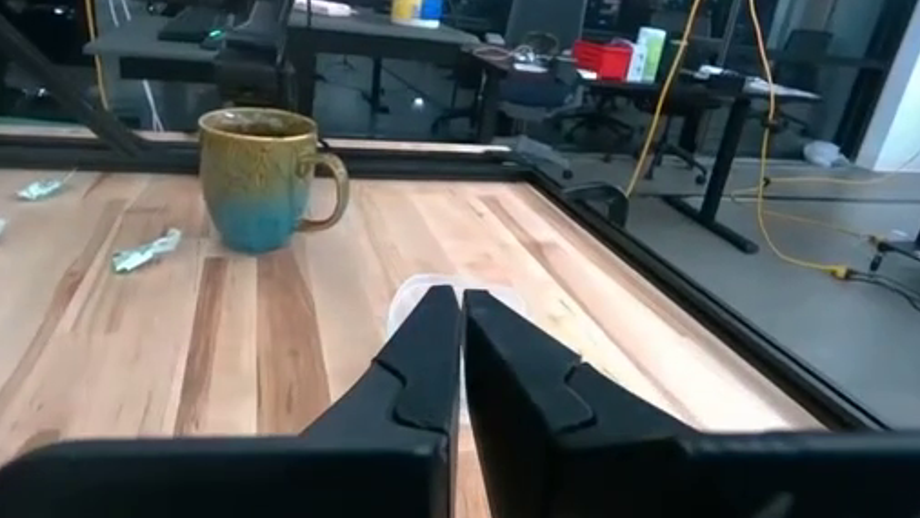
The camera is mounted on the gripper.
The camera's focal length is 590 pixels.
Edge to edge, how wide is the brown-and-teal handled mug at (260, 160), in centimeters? 11.9 cm
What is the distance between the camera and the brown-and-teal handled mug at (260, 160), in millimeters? 480 mm
